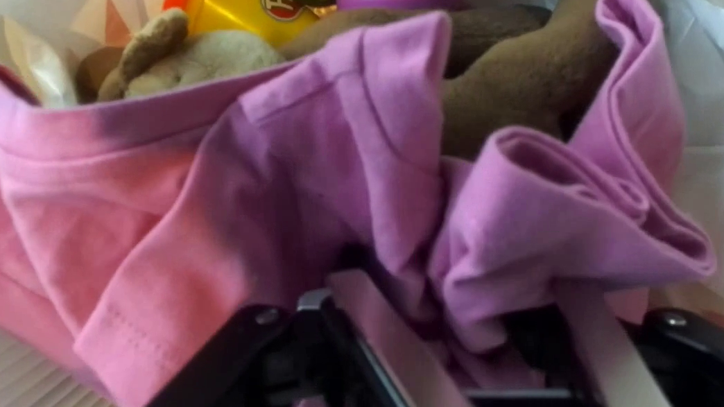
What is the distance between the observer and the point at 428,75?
10.6 centimetres

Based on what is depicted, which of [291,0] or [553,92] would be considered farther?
[291,0]

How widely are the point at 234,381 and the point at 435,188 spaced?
0.059m

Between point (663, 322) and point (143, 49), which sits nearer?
point (663, 322)

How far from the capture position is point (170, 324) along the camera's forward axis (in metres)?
0.127

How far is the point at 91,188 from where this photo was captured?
12.4 centimetres

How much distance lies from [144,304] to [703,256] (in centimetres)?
12.8

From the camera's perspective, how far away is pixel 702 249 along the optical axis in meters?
0.108

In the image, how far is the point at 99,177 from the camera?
122mm

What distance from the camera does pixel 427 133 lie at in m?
0.111

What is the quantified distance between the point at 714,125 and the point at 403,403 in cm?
17.6

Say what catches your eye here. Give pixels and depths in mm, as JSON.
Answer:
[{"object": "brown plush toy", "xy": [517, 80], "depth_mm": 141}, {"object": "pink garment", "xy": [338, 149], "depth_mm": 119}, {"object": "tilted yellow Play-Doh tub", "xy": [234, 3], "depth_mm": 193}]

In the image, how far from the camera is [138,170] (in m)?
0.123

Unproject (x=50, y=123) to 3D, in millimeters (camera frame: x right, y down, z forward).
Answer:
(-73, -19, 117)

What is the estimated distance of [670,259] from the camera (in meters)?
0.102

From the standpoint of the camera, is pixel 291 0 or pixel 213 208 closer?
pixel 213 208

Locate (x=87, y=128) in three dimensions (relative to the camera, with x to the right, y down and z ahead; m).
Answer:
(-0.064, -0.018, 0.116)

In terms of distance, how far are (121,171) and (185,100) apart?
0.080 ft
